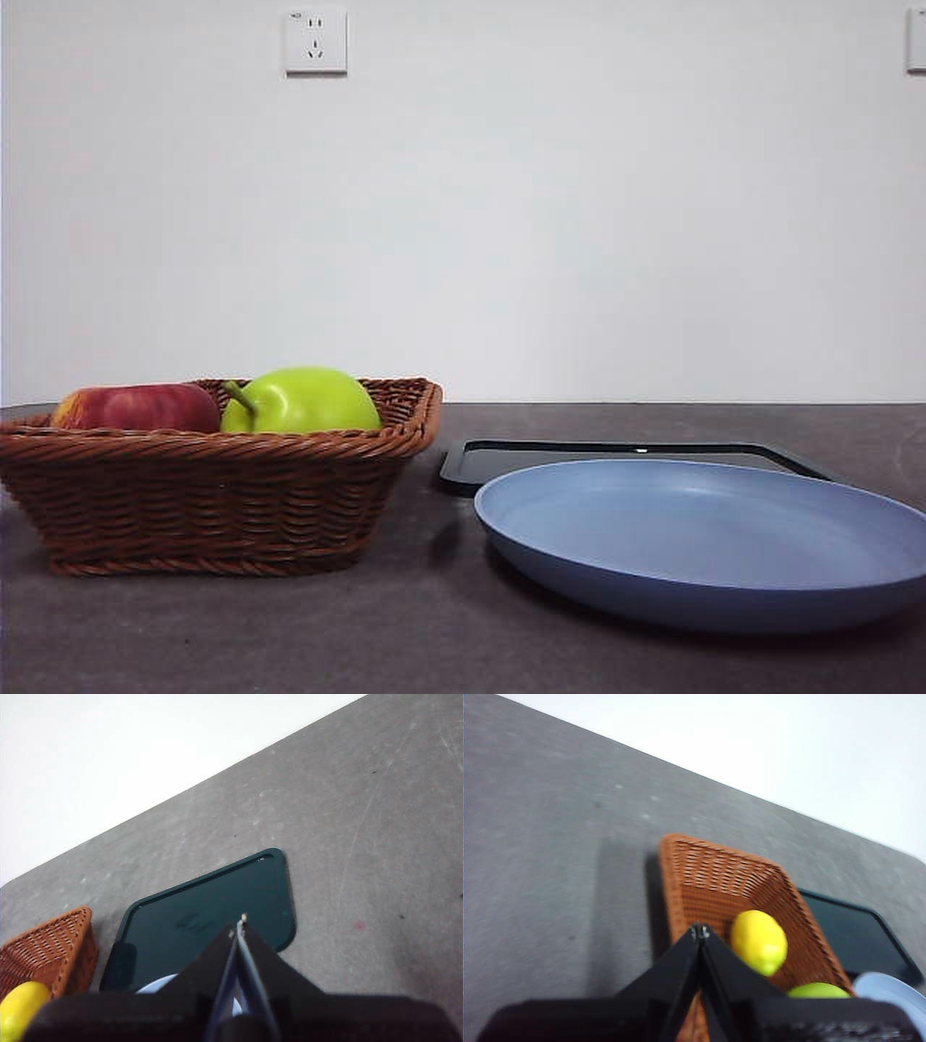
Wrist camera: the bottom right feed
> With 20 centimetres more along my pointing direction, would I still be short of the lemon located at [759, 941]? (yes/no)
No.
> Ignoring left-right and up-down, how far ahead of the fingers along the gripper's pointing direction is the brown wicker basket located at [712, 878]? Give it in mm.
287
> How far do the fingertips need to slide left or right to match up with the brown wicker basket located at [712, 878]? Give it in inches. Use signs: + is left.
-0.6
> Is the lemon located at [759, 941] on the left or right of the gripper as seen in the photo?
right
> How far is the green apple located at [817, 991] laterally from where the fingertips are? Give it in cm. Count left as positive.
-10.4
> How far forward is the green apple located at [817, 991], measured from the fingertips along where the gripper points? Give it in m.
0.121
